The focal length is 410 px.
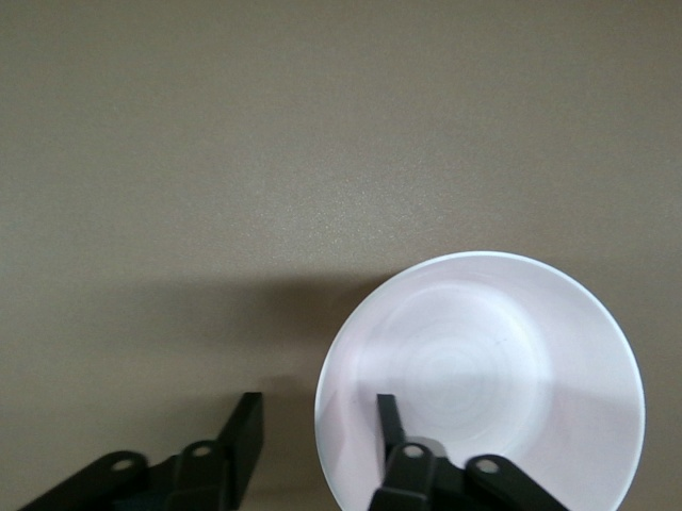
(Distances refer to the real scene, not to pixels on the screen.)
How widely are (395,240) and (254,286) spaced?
2.63 inches

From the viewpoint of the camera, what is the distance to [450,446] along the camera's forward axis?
185 mm

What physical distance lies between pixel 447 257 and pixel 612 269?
8.9cm

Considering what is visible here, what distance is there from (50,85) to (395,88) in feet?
0.500

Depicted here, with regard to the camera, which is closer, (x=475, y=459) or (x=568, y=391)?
(x=475, y=459)

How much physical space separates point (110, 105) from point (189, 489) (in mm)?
164

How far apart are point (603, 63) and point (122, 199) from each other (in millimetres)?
226

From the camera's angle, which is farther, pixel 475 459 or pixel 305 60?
pixel 305 60

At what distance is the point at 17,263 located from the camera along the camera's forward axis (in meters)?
0.182

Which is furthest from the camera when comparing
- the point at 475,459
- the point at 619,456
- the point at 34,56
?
the point at 34,56

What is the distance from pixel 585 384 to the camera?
165 millimetres

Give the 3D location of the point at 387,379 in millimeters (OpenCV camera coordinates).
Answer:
(19, 53, 184)

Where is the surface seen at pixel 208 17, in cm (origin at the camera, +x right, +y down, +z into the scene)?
(-6.0, -10.8, 18.2)

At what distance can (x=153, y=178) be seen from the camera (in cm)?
18.2

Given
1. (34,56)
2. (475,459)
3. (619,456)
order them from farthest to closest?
(34,56), (619,456), (475,459)

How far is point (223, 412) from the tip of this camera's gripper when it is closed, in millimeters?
50

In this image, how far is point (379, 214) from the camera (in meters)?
0.185

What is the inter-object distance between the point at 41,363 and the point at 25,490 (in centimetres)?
5.7

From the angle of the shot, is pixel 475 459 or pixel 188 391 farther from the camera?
pixel 188 391

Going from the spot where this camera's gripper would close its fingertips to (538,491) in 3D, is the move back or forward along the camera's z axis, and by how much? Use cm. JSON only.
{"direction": "back", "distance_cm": 6.7}

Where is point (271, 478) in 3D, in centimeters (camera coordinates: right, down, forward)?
(-3.3, 10.0, 18.7)

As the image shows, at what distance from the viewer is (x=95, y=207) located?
182 millimetres

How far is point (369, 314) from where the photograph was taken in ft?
0.589

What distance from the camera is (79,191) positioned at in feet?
0.596

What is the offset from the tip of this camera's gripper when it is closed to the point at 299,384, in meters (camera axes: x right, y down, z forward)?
(-0.010, -0.006, 0.022)

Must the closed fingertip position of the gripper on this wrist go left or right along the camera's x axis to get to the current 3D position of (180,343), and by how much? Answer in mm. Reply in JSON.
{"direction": "left", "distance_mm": 63}

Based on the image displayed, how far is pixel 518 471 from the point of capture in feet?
0.347
